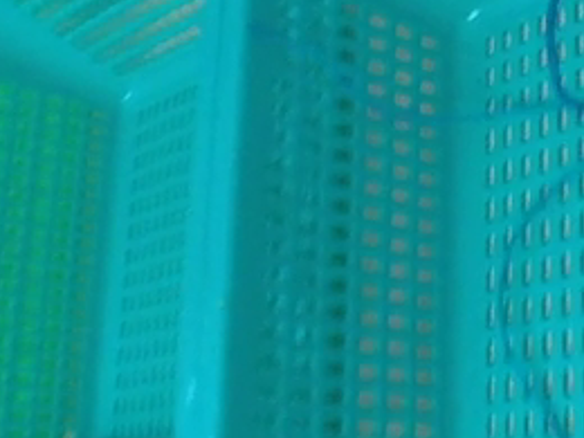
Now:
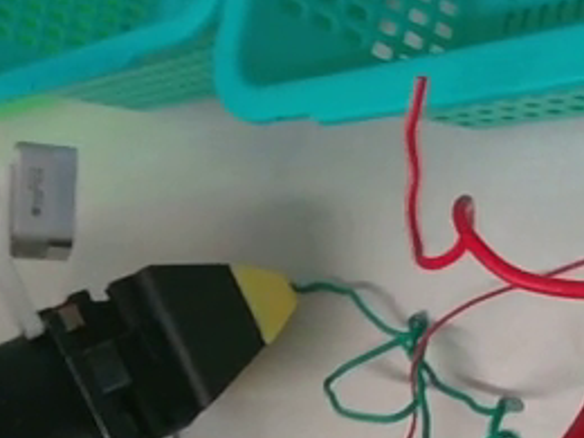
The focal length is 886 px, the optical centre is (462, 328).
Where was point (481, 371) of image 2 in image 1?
out of view
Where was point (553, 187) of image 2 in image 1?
out of view
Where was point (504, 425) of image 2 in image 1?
out of view
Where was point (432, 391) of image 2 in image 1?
out of view
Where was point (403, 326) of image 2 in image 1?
out of view
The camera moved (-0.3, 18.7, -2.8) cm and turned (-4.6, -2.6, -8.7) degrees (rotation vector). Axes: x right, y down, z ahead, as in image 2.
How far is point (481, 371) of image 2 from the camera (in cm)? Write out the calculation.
In image 1: out of view, so can't triangulate
Depth by eye: about 34.5 cm
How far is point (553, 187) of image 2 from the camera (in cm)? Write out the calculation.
In image 1: out of view, so can't triangulate
Depth by eye: about 34.2 cm
